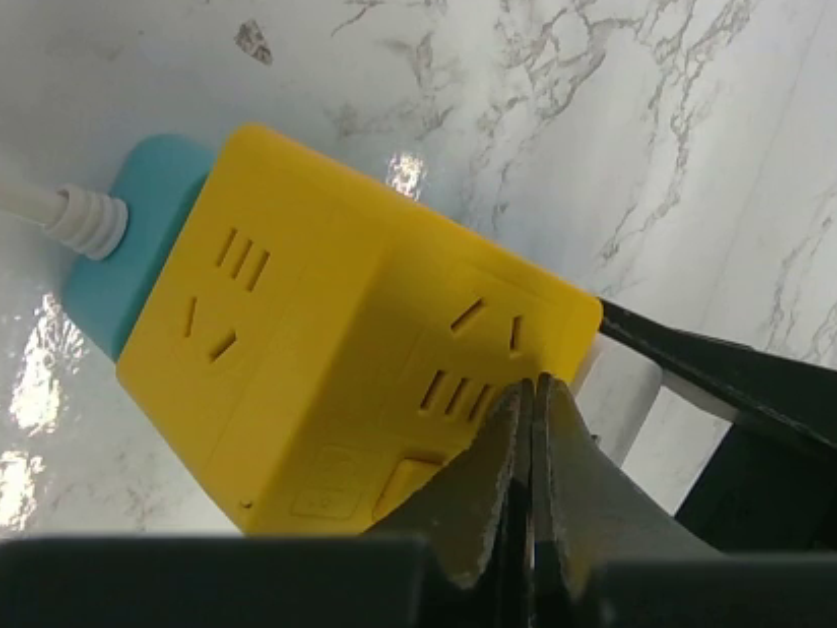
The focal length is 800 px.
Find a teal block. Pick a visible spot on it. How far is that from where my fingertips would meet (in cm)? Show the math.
Where the fingertips would meet: pixel (528, 399), depth ≈ 14.9 cm
Teal block: pixel (163, 175), depth ≈ 16.5 cm
Ahead = object depth − fingertip depth = 16.5 − 14.9 = 1.6 cm
Right of the fingertips ≈ -7.6 cm
Down from the fingertips ≈ -4.4 cm
Total distance = √(ahead² + right² + down²) = √(1.6² + (-7.6)² + (-4.4)²) = 8.9 cm
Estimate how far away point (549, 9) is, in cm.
24.4
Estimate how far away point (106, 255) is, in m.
0.167
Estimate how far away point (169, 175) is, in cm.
16.3
